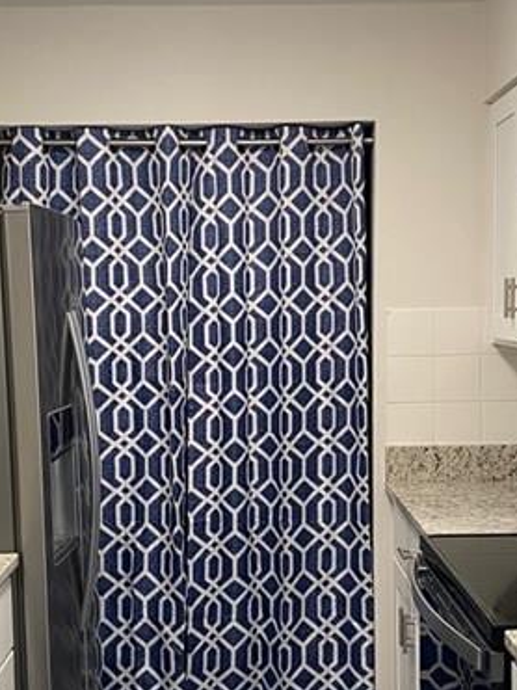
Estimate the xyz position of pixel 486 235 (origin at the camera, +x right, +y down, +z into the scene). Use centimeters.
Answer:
(76, -36, 367)

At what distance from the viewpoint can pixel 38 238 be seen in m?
2.72

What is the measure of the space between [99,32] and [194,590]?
1.90 metres

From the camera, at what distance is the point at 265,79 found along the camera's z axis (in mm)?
3690

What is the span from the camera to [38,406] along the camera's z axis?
8.81 feet

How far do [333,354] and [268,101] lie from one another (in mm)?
872

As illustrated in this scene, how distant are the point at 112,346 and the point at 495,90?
1.50m

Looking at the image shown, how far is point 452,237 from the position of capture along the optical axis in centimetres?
372

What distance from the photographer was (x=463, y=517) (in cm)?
306

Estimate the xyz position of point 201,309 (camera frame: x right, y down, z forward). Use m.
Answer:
(-0.19, -0.12, 3.77)

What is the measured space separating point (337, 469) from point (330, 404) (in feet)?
0.74

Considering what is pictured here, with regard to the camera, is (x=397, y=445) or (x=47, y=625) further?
(x=397, y=445)

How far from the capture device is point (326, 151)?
12.3 feet

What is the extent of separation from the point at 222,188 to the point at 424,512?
1319 millimetres

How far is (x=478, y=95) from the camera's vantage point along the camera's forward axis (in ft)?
12.1

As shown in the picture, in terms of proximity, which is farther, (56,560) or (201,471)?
(201,471)

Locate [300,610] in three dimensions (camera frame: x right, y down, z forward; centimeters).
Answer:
(15, 92, 376)

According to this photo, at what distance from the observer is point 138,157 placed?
3727mm

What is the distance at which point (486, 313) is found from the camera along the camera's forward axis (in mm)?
3682

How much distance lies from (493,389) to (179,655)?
141 cm

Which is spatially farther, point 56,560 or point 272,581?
point 272,581
